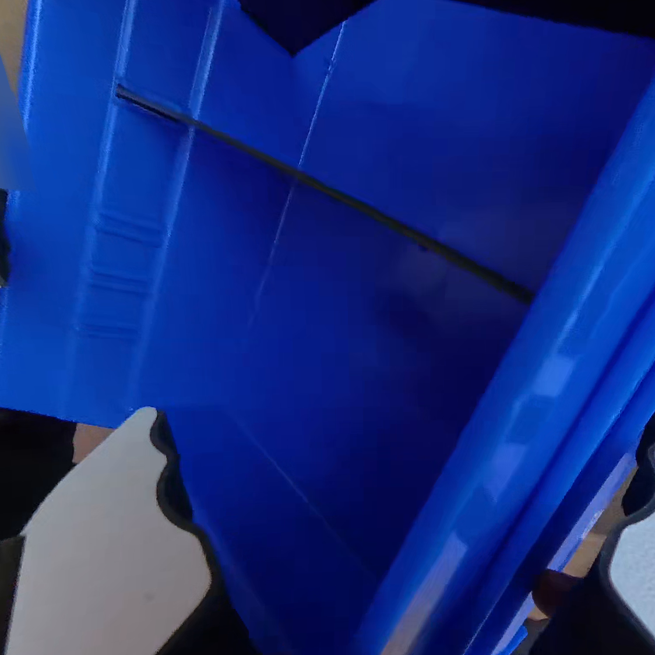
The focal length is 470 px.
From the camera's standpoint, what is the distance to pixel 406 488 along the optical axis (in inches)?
7.00

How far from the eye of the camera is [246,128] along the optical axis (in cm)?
22.4

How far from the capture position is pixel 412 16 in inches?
7.90

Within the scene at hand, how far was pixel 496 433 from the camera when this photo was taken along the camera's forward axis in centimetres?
6.7

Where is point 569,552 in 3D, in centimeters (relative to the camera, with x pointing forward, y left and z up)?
(11.6, -6.9, -6.5)

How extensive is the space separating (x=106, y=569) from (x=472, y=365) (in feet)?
0.42

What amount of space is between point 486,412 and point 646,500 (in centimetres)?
4.1

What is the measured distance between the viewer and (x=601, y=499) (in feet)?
0.35

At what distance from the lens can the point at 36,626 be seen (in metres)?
0.07

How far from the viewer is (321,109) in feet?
0.80

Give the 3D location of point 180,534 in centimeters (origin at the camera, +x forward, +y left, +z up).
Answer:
(8.0, 2.5, -3.6)

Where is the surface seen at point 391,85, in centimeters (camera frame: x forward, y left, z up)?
(20.8, -2.8, 9.3)

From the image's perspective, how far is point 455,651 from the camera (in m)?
0.09

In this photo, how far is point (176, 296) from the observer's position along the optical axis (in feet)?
0.82
